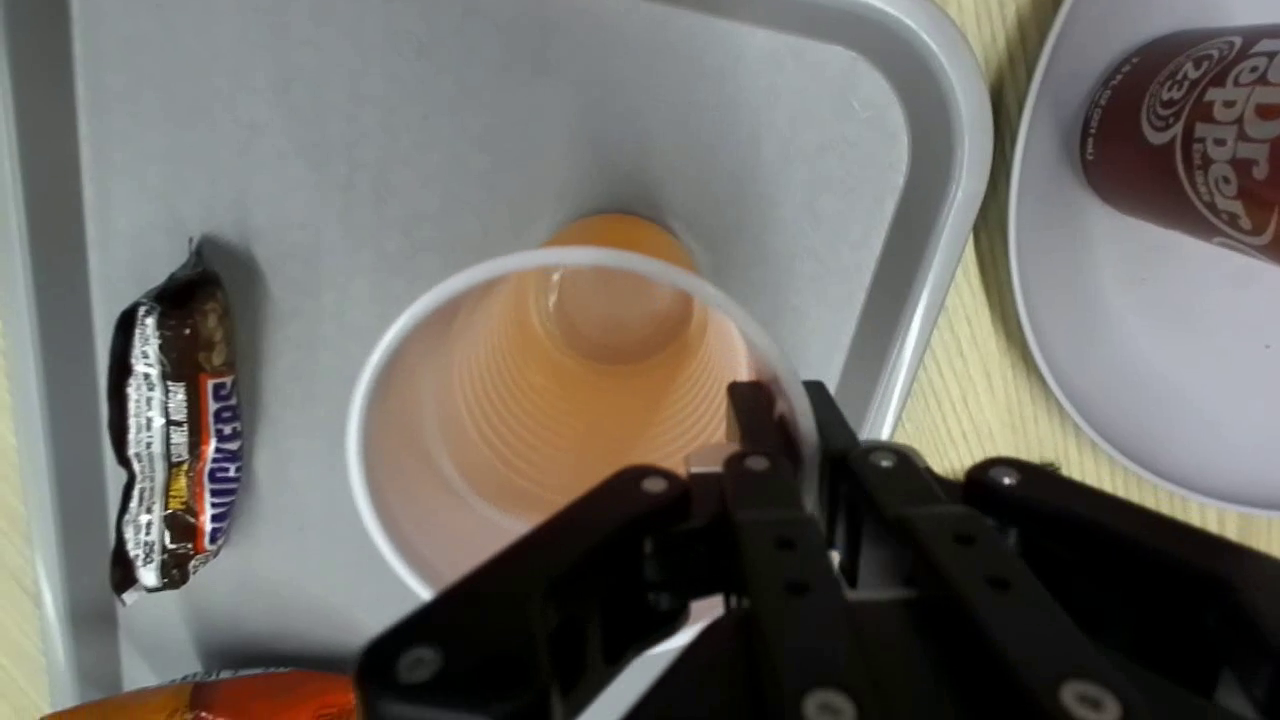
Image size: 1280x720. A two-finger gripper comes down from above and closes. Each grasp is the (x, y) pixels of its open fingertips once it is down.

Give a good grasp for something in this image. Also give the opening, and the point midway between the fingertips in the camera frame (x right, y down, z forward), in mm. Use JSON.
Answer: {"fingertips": [[102, 409], [291, 445]], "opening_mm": 68, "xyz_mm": [-165, 28, 268]}

